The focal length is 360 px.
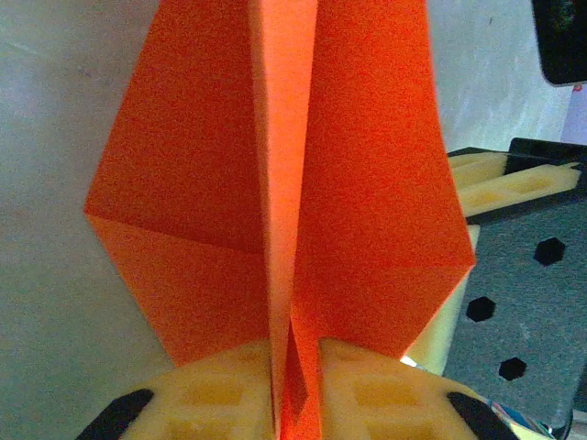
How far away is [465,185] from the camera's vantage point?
10.6cm

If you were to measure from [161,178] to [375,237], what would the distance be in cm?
4.3

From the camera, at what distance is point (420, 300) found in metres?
0.071

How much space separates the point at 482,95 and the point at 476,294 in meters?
0.165

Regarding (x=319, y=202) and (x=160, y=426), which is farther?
(x=319, y=202)

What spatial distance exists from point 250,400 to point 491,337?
0.173ft

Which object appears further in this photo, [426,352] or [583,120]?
[583,120]

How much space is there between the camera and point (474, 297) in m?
0.075

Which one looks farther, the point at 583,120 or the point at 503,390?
the point at 583,120

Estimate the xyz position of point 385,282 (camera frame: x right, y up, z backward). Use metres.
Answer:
(0.019, -0.013, -0.073)

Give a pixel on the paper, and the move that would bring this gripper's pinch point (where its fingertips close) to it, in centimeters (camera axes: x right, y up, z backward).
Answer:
(367,184), offset (1.3, 3.7, 2.4)

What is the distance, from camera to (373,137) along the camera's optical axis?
0.068m

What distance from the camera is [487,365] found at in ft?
0.260

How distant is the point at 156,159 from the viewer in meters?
0.065

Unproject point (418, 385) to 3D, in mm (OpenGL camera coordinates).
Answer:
(23, -31, -66)

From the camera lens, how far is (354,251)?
0.246 feet

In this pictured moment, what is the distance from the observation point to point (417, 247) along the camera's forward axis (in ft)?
0.226
